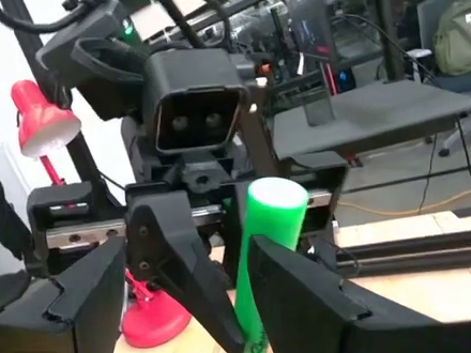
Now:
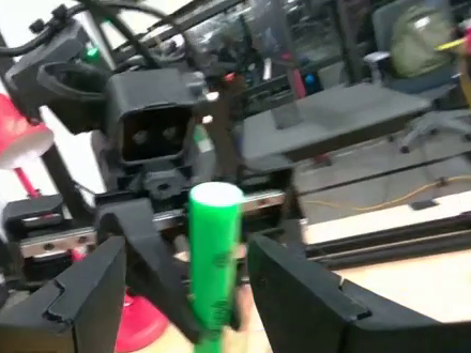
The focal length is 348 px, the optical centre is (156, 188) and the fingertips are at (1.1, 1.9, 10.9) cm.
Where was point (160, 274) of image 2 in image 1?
[196, 274]
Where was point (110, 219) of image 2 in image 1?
[144, 212]
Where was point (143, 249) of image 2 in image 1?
[179, 247]
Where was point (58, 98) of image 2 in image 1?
[93, 78]
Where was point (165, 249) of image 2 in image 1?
[202, 248]
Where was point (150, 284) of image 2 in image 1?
[183, 283]
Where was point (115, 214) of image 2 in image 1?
[149, 207]
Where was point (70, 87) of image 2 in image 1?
[107, 64]
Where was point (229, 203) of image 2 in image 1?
[292, 202]
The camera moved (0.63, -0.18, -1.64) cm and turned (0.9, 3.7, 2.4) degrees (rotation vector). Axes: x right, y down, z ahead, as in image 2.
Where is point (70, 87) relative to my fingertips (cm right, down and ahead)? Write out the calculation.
Match in image 1: (107, 64)
Lens distortion: small, but the point shifts too little to triangulate reliably
Depth by eye ≈ 23.3 cm
Right of the camera ≈ -5.9 cm
Down from the camera ≈ -6.9 cm
Offset = (right, down, depth) - fingertips = (-5.9, -6.9, 23.3) - (1.1, 1.9, 10.9) = (-7.0, -8.8, 12.4) cm
Would the fingertips close on that exact spot? no
